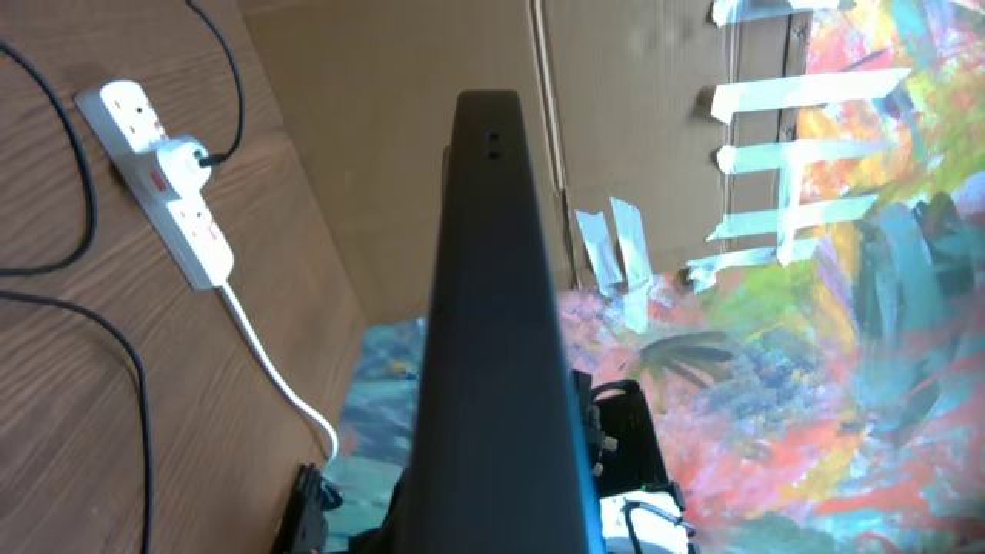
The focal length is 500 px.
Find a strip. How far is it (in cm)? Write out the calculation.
Pixel: (859, 85)
Edges: (712, 105), (901, 80)
Apparent span = √((901 - 712)² + (105 - 80)²) = 191 px
True span ≈ 33.0 cm
Distance = focal length · true span / apparent span = 500 · 33.0 / 191 = 86.4 cm
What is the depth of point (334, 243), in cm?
95.1
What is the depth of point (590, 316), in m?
1.08
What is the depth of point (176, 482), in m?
0.45
